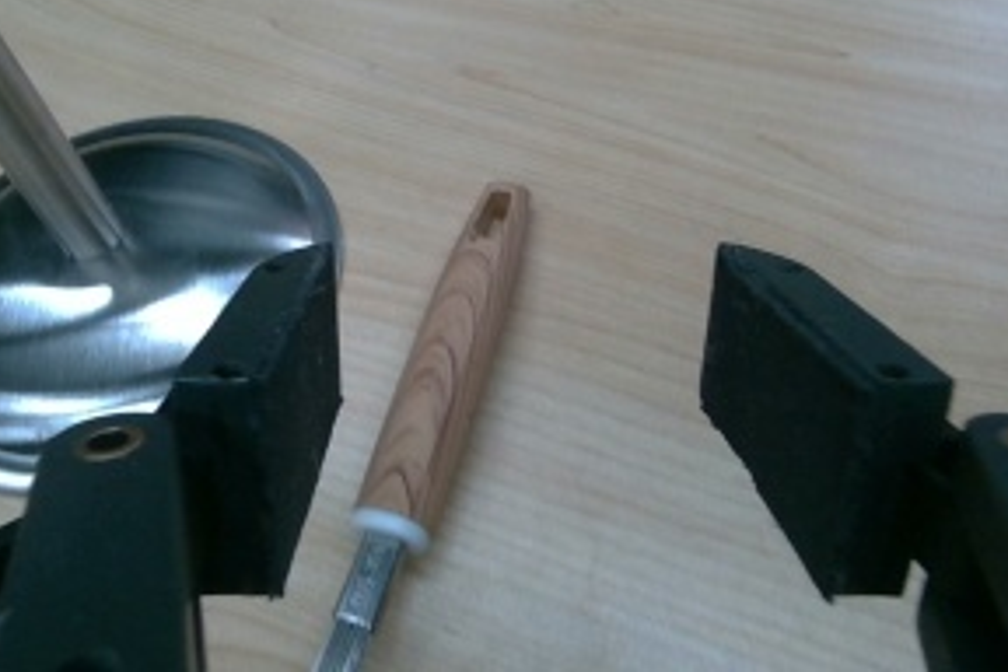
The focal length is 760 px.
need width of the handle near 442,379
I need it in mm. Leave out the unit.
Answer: 20
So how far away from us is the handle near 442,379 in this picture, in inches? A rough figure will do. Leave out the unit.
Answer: 8
